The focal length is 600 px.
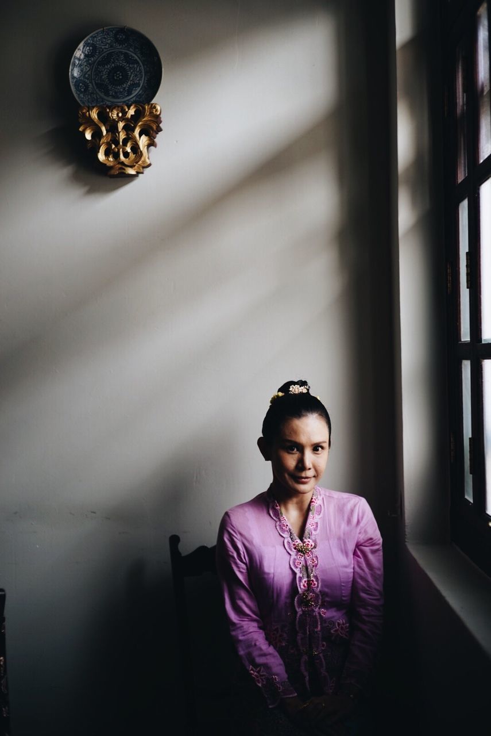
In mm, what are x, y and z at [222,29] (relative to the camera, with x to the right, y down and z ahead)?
(-72, -1062, 1880)

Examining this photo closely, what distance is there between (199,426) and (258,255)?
1.87ft

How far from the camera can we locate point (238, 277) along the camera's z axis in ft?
6.17

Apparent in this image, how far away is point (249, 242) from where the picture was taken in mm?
1876

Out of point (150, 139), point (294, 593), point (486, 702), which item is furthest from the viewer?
point (150, 139)

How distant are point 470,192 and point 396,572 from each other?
112cm

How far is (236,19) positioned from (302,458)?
1384 millimetres

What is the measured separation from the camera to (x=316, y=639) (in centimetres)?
148

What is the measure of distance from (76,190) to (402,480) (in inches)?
53.1

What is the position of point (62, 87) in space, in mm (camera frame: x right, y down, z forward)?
(-584, -895, 1915)

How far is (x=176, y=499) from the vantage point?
191 centimetres

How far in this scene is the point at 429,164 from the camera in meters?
1.70

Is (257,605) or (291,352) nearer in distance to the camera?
(257,605)

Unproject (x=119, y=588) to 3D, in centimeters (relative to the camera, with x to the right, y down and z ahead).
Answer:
(-40, 70, 191)

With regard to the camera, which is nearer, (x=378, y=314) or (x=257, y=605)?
(x=257, y=605)

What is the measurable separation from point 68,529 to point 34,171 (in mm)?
1151

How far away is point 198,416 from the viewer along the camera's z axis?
6.21 ft

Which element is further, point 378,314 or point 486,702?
point 378,314

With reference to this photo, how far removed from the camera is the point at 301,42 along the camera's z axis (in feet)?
6.12

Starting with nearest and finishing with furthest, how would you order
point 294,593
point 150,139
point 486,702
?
1. point 486,702
2. point 294,593
3. point 150,139

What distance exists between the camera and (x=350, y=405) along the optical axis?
73.6 inches

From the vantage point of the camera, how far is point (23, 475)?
1925mm

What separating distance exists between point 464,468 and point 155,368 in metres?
0.96
